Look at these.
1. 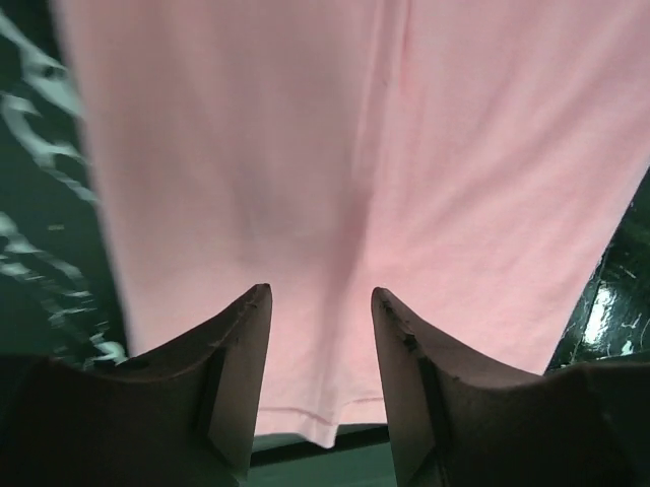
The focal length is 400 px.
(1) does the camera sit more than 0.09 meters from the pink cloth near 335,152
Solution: yep
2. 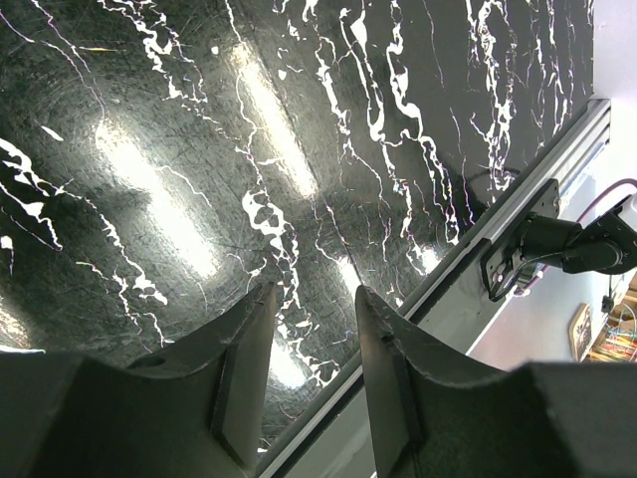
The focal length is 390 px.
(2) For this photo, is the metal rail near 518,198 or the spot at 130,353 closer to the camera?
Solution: spot at 130,353
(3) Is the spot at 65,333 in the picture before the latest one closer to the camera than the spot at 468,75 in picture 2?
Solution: yep
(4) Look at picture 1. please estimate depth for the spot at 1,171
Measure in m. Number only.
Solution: 0.141
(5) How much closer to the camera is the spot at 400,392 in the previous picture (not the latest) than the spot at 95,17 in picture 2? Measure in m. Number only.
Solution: 0.092
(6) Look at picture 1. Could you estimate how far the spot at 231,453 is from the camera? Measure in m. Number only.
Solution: 0.095
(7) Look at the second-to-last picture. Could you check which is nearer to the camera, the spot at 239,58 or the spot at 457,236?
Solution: spot at 239,58
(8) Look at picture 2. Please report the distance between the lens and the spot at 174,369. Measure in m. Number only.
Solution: 0.067
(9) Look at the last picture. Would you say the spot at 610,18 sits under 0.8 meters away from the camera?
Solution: yep
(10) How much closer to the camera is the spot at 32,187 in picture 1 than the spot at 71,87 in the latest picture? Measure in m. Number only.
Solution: 0.049
